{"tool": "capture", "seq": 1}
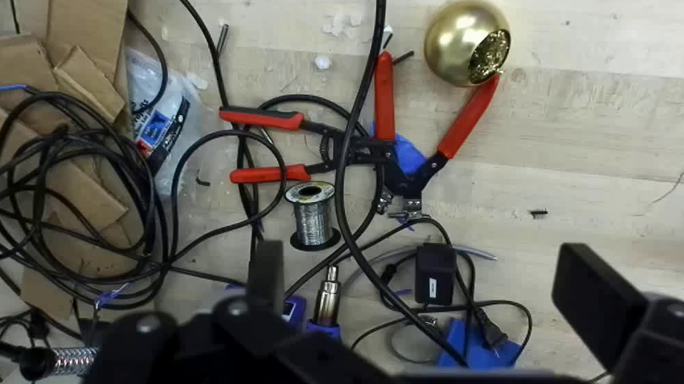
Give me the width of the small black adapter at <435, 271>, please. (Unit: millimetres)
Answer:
40 mm.
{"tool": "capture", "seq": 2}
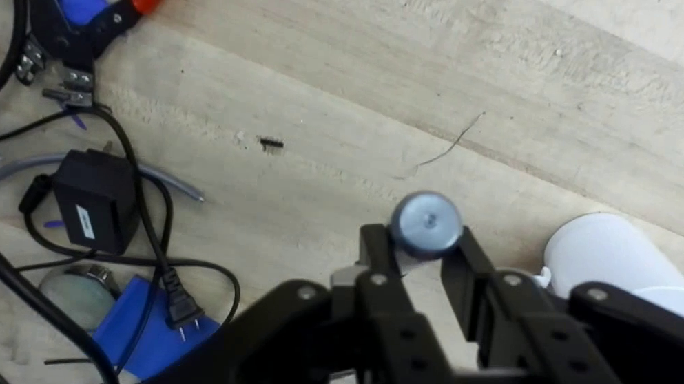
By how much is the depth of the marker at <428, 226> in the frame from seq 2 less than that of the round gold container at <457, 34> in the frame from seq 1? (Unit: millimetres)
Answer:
225 mm.
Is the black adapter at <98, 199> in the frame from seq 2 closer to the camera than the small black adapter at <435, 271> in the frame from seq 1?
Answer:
Yes.
